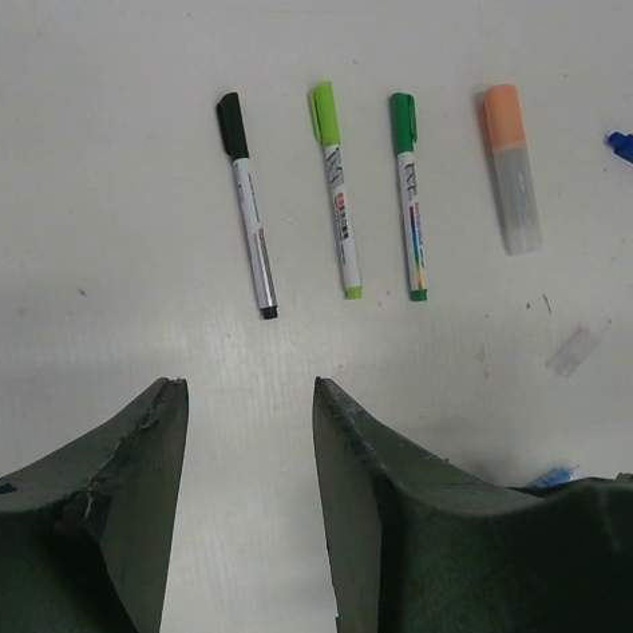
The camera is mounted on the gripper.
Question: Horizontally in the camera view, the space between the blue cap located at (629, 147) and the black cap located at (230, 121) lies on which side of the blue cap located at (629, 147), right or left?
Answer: left

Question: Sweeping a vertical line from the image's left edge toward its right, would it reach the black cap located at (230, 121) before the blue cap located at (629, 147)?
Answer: yes

